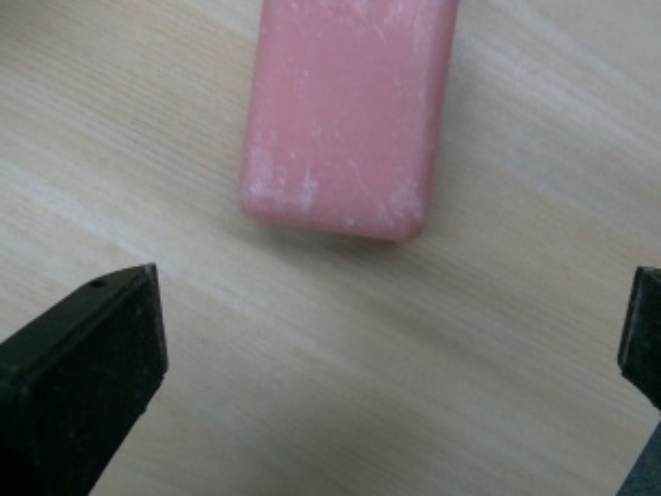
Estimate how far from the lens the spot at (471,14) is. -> 151 millimetres.
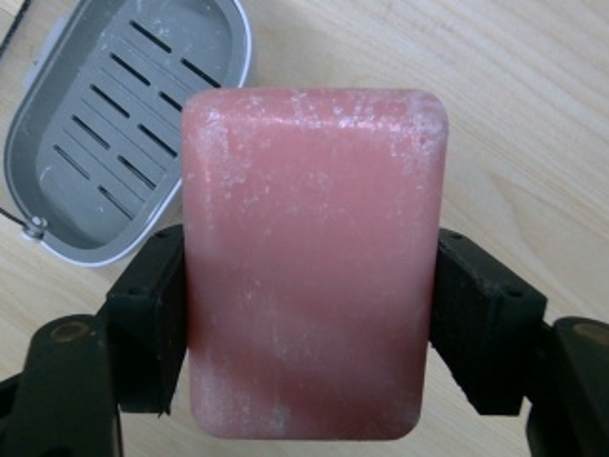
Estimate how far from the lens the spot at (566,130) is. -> 214 millimetres.
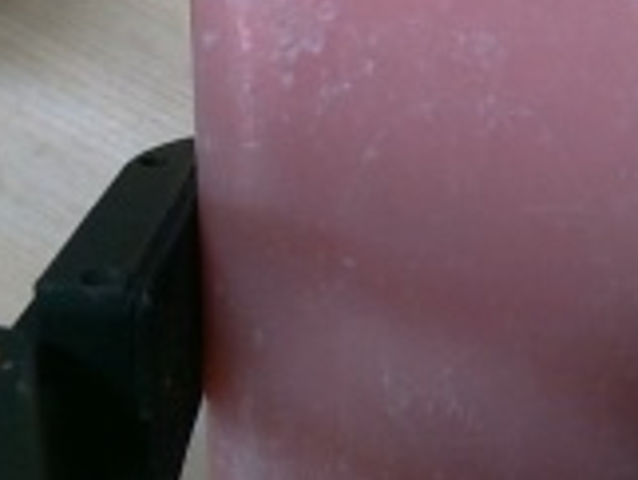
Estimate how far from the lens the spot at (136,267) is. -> 75 millimetres.
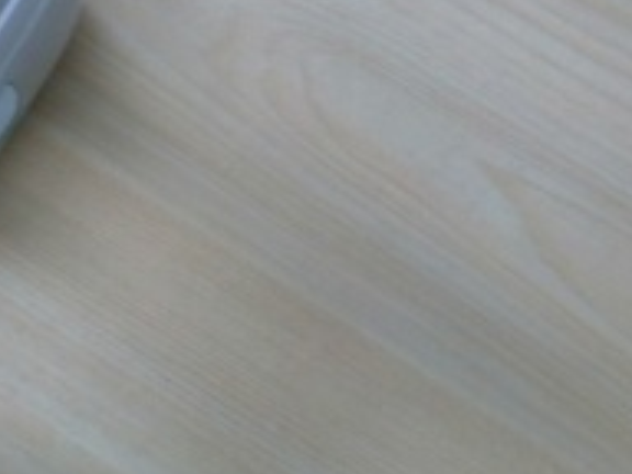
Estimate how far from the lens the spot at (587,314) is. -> 250 millimetres.
